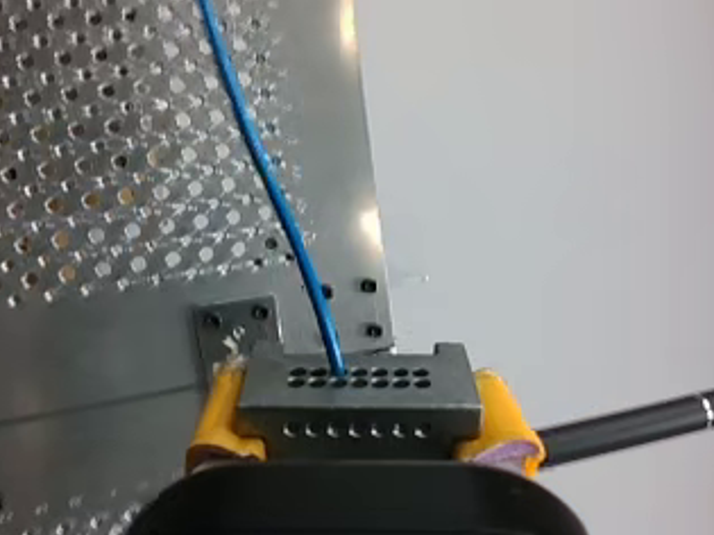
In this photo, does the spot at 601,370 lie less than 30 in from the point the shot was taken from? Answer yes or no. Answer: no
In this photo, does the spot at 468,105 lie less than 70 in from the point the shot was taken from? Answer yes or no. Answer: yes
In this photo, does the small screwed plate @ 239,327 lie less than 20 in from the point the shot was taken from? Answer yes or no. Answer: yes
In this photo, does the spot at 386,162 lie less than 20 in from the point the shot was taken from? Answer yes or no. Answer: no
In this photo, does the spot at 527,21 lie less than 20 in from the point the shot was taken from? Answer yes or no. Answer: no
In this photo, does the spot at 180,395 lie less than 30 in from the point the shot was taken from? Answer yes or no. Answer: yes
